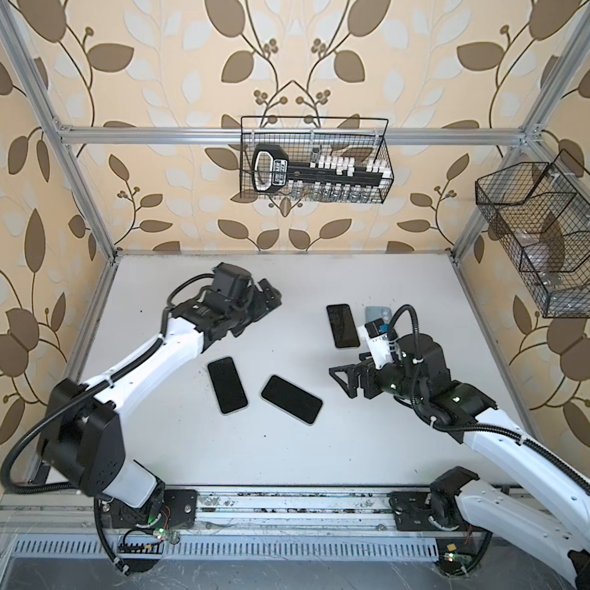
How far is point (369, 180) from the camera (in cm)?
84.5
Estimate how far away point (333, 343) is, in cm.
100.4
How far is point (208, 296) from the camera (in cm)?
64.5
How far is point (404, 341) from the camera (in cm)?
63.4
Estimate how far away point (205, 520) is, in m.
0.743
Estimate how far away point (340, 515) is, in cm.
75.5
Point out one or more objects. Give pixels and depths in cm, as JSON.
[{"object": "black phone", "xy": [281, 391], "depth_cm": 92.3}, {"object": "black tool in basket", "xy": [272, 172], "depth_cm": 85.3}, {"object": "black phone", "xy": [230, 390], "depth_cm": 91.7}]
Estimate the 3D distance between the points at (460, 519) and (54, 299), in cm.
103.1
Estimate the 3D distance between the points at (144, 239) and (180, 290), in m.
0.508
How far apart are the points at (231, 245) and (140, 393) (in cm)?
81.0
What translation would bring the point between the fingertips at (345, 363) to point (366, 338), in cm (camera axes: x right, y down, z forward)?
2.2, -6.6, -8.5
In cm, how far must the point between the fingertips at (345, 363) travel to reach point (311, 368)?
14.4
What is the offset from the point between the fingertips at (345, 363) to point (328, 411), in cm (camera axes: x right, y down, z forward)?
-2.2, 13.6, 8.9
